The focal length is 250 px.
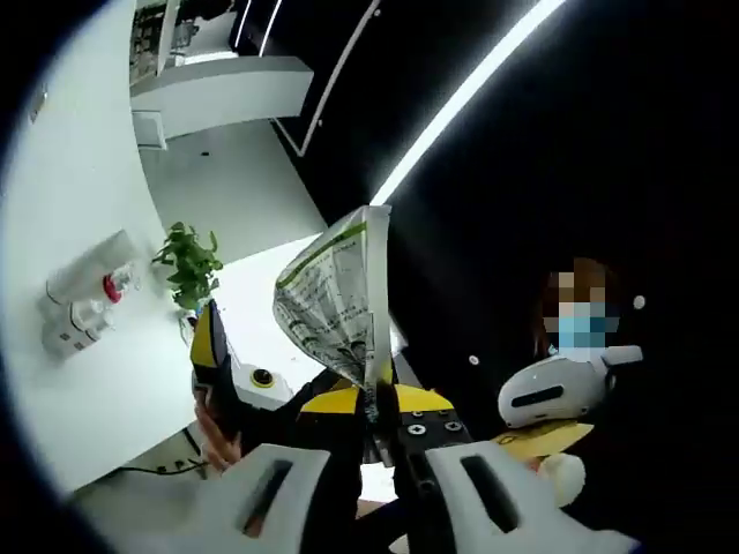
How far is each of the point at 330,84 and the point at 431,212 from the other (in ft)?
6.575

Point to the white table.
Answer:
[68,184]

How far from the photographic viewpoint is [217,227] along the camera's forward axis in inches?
91.35

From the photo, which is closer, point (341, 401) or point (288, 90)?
point (341, 401)

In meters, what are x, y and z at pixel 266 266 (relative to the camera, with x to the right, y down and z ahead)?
(-1.221, -0.112, 2.545)

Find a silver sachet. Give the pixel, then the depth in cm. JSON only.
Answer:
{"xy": [341, 302], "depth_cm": 13.0}

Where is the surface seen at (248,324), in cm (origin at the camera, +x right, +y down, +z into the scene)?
(-129.3, 50.1, 222.7)

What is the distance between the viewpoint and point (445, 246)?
2207 millimetres

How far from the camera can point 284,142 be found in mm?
3279

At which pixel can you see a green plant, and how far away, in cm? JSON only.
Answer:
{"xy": [191, 261], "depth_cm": 78.2}

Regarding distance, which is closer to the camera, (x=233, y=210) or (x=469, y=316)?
(x=469, y=316)

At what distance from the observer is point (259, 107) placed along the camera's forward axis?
7.455ft

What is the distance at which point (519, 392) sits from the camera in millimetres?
238

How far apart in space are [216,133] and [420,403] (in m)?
4.113

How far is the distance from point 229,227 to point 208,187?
0.685 meters

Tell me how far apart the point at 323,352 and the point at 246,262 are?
270.2 cm

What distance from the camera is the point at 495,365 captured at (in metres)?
2.144

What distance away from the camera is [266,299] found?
2412 millimetres

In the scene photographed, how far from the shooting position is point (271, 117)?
8.324 ft

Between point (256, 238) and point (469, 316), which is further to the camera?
point (256, 238)
